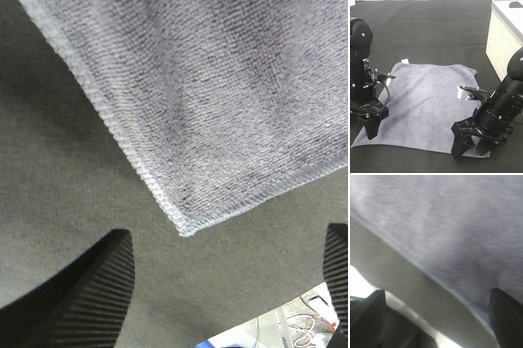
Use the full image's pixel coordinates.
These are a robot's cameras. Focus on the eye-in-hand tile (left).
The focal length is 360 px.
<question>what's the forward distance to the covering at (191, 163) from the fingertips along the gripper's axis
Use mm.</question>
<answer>37</answer>
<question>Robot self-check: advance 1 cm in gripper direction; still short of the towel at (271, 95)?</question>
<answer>yes</answer>
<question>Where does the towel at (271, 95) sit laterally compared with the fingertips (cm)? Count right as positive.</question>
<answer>+1.7</answer>
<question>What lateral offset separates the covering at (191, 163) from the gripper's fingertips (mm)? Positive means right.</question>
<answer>-14</answer>
